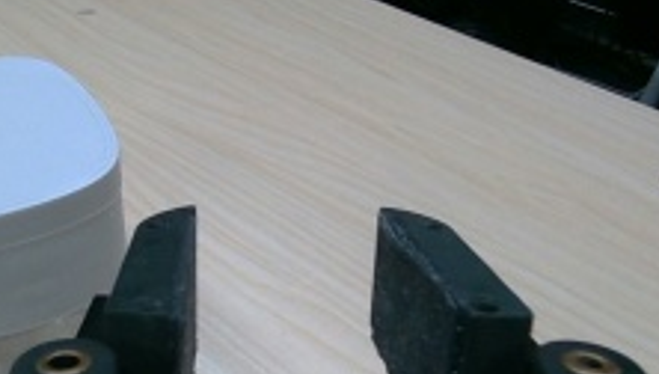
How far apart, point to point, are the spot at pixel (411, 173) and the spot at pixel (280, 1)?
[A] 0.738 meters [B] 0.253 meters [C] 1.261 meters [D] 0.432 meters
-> B
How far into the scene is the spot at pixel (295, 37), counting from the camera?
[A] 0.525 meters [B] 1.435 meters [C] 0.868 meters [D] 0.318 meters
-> A
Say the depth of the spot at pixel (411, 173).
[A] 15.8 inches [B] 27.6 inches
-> A
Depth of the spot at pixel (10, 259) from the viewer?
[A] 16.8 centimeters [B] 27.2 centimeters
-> A
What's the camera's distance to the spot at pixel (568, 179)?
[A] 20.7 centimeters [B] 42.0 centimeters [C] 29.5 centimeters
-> B
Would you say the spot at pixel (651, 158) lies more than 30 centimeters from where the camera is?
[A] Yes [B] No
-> A
